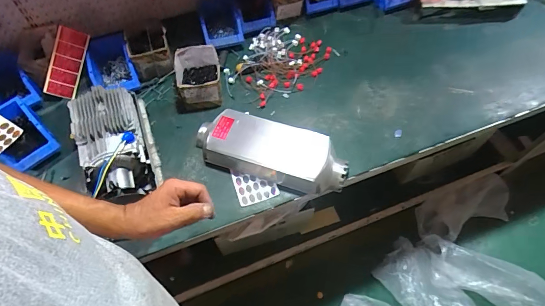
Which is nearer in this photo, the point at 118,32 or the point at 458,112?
the point at 458,112

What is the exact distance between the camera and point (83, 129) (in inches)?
27.67

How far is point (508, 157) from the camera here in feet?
4.856

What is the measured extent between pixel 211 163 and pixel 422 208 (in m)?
0.972

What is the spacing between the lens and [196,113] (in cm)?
91.3

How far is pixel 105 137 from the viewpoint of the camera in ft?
2.235

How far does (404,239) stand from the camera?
1.390 m

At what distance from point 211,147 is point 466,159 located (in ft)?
4.086

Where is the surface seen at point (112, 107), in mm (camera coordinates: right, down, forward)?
(-346, -98, 732)

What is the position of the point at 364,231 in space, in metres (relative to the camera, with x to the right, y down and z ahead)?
(0.398, 0.338, 1.459)

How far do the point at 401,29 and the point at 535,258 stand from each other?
1129 mm

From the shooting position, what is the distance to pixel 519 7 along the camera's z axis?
3.539 ft

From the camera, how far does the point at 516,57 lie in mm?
1040

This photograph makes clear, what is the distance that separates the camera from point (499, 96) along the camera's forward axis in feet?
3.040

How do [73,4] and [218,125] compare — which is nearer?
[218,125]

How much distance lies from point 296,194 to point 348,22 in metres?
0.640

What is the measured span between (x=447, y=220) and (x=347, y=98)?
79.0 cm

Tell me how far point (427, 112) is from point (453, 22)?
0.395 metres

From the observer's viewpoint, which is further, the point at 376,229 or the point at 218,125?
the point at 376,229

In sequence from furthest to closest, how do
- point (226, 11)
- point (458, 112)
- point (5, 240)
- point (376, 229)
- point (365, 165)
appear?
1. point (376, 229)
2. point (226, 11)
3. point (458, 112)
4. point (365, 165)
5. point (5, 240)

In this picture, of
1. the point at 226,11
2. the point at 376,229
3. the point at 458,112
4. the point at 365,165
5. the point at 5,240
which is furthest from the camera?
the point at 376,229

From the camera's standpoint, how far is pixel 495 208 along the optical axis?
1.490 meters

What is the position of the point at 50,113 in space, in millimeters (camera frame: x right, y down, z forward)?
(-646, -114, 985)
